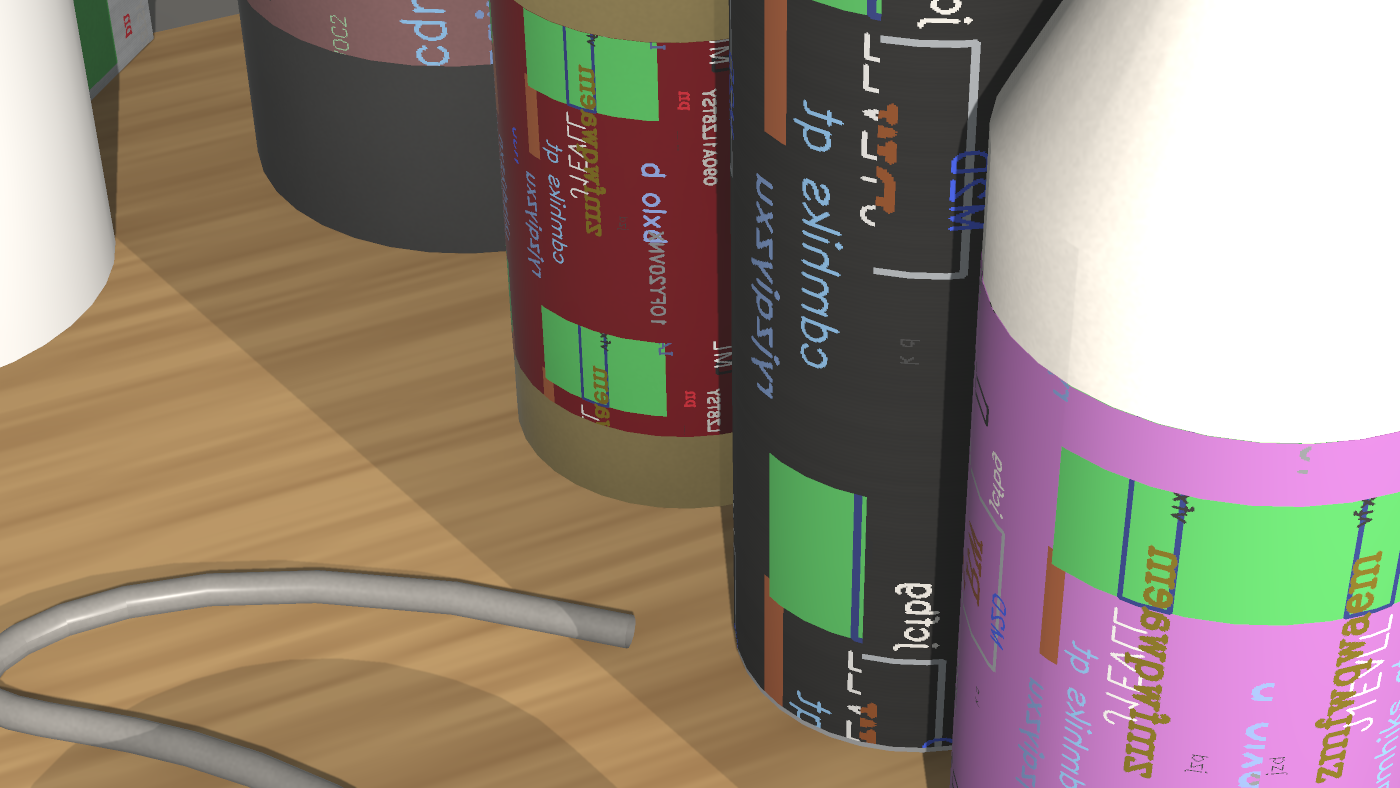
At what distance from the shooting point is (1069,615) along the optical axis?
31.5 centimetres

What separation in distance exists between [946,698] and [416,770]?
0.257ft

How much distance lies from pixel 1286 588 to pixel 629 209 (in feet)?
0.472

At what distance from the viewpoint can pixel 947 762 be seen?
402 mm

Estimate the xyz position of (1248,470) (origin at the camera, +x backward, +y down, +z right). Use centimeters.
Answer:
(-29.2, 0.8, 5.8)

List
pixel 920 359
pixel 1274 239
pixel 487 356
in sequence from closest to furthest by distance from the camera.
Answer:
pixel 1274 239 → pixel 920 359 → pixel 487 356

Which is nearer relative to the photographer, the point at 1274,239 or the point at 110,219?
the point at 1274,239

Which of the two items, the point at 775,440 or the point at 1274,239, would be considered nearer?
the point at 1274,239

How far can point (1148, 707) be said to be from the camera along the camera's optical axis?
12.44 inches

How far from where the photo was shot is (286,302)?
0.496 m

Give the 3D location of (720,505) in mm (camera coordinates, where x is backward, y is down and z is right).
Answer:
(-449, 18, 3)

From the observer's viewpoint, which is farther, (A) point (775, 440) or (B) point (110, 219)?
(B) point (110, 219)

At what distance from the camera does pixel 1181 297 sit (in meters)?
0.281

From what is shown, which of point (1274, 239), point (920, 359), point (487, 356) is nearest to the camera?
point (1274, 239)

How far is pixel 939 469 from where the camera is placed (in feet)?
1.201

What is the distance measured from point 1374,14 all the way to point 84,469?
0.842ft

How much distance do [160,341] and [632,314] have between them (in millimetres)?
105

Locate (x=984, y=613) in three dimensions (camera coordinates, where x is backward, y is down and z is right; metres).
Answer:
(-0.332, 0.027, 0.034)

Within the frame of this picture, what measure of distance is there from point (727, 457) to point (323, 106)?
109mm

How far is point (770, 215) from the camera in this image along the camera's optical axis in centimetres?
35.4

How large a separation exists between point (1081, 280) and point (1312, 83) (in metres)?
0.032

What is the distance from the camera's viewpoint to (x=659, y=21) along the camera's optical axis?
0.393 metres

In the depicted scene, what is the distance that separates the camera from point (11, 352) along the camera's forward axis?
0.481 metres
